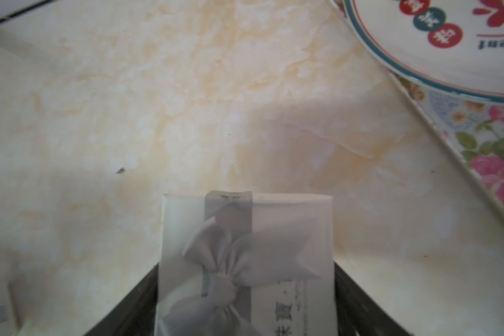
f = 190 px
1. How far should the hand move laterally to line up with the plate near [434, 57]? Tell me briefly.
Approximately 13.0cm right.
2. Looking at the wrist camera feed, what's the up/down separation between the plate near [434, 57] and the gripper's pointing line? Tell me briefly.
Target offset 9.0cm up.
3. How far ahead of your fingertips is the plate near [434, 57], counting only the way the gripper faces? Tell me briefly.
About 8.4cm.
